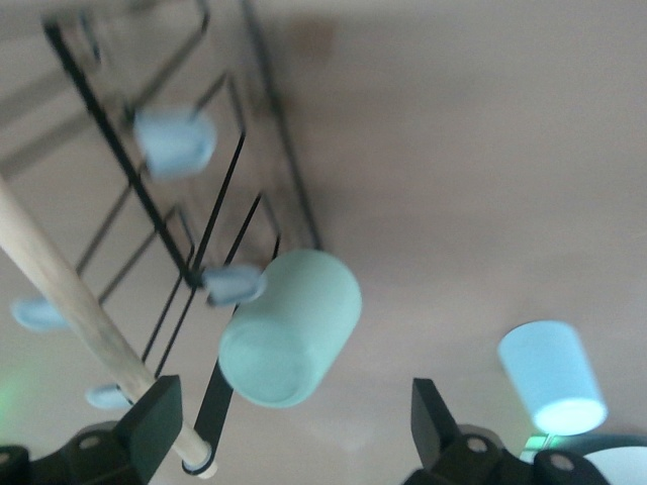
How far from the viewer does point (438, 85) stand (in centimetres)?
26.1

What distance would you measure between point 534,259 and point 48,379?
1.864ft

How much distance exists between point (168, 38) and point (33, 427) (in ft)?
1.937

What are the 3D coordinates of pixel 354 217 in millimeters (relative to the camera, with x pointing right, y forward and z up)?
(23, 324, 22)

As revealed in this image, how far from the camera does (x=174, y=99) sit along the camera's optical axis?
275 millimetres

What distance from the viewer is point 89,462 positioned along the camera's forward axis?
0.098 meters

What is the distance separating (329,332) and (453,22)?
0.205 m

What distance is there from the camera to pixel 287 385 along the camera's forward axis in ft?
0.726

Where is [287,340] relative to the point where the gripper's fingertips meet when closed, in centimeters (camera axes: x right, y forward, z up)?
(-1.1, 5.3, 0.6)

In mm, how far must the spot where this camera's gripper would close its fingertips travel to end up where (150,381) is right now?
70

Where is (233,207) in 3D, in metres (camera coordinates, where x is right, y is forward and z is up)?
(-0.077, 0.324, 0.030)

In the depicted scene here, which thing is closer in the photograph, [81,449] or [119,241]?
[81,449]

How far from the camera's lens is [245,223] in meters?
0.310

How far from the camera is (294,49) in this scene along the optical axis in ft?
0.828

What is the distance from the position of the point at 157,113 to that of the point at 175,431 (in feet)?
0.735

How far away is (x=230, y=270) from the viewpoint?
189 mm

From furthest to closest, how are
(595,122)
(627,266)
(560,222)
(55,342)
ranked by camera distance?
1. (55,342)
2. (627,266)
3. (560,222)
4. (595,122)

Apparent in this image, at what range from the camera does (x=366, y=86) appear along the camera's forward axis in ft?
0.866

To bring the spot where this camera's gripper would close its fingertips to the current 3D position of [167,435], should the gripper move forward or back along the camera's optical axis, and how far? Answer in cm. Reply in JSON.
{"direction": "back", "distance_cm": 2.7}

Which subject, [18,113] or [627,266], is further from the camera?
[627,266]

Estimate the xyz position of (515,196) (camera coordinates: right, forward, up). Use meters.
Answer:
(0.148, 0.305, 0.037)

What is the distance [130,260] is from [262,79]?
0.211 metres

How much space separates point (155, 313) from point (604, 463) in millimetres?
570

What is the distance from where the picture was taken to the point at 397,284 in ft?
1.193

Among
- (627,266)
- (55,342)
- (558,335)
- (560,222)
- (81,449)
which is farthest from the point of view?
(55,342)

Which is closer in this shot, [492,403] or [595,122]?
[595,122]

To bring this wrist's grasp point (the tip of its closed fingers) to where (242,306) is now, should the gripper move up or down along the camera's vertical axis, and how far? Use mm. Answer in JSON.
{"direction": "up", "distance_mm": 23}
